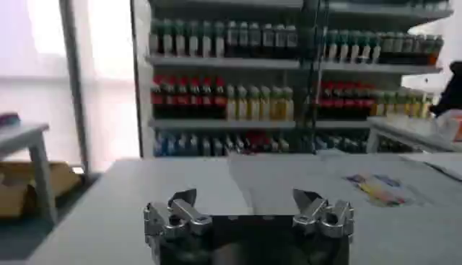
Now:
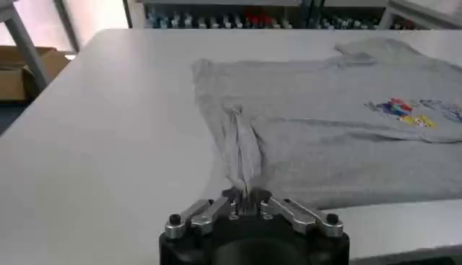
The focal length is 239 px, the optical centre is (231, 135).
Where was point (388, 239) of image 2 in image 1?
out of view
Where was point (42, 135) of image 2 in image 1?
out of view
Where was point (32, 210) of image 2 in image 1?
out of view
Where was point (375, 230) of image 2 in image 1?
out of view
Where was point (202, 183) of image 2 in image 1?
out of view
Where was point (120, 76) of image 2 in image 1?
[130, 213]
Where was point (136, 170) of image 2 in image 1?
out of view
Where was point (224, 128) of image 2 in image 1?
out of view
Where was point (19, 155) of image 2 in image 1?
out of view
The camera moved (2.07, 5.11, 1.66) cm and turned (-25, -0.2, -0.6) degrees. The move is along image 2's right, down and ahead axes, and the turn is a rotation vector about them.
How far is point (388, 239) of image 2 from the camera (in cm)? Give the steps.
Match in image 1: out of view, so can't triangulate
Depth ≈ 21.4 cm
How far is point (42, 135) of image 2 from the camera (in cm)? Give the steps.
Match in image 1: out of view, so can't triangulate
Depth ≈ 29.7 cm
